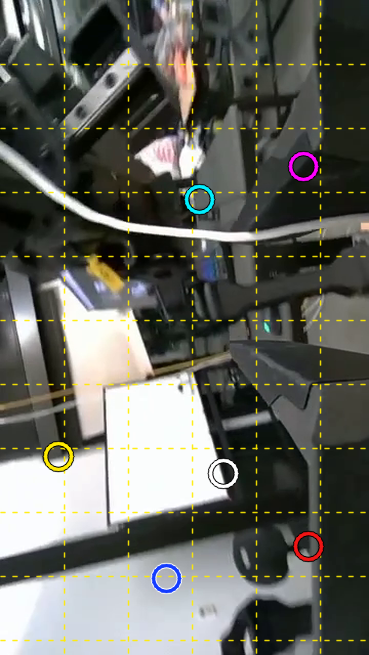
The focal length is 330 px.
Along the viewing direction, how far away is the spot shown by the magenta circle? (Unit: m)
0.06
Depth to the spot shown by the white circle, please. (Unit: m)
2.59
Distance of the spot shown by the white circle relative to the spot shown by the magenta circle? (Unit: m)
2.83
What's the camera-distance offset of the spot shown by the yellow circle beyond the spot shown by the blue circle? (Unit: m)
0.75
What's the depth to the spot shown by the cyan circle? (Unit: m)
1.29
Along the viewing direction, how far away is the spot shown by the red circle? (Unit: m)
1.72
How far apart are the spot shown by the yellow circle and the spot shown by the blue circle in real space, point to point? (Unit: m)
1.48
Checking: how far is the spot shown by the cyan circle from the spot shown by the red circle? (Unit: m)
1.82
